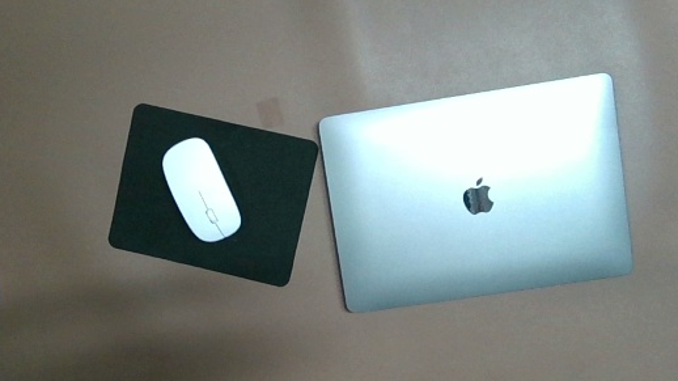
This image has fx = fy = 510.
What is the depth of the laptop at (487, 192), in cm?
52.7
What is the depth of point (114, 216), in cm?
56.0
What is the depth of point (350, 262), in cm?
54.2
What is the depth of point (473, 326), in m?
0.545
